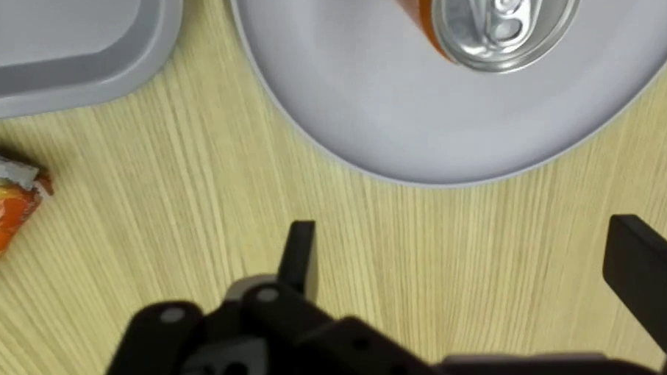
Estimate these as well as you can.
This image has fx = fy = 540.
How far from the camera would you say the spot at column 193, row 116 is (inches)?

11.8

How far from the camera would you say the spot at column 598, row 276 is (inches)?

17.3

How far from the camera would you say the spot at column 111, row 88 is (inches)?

10.4

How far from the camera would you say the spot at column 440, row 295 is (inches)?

16.5

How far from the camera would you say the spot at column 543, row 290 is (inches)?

17.3

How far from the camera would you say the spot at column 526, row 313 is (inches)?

17.8

